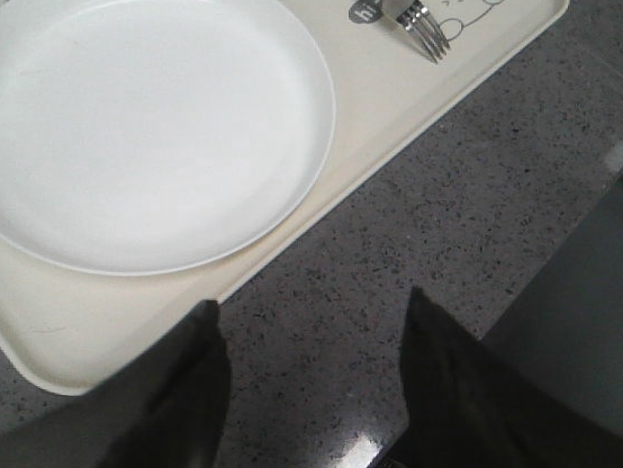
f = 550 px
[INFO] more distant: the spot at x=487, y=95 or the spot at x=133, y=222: The spot at x=487, y=95.
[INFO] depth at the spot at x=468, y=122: 12.1 inches.
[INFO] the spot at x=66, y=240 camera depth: 10.1 inches.
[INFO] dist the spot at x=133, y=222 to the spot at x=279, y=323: 3.3 inches.
